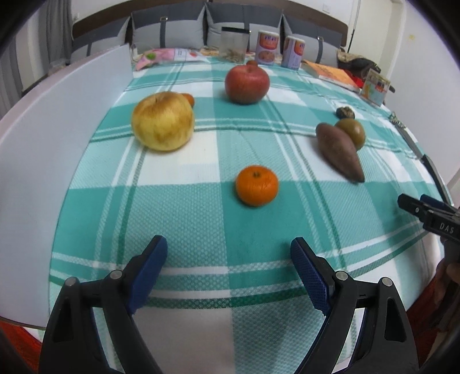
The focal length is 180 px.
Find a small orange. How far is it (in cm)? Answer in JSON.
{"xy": [257, 185], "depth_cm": 12.8}
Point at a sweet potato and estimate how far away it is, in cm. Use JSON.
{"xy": [339, 151], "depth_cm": 16.3}
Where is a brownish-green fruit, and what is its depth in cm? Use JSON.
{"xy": [352, 132], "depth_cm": 17.5}
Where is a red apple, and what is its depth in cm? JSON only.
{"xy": [247, 83], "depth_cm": 21.4}
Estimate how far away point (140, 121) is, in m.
0.140
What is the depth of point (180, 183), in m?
0.150
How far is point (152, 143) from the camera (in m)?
0.153
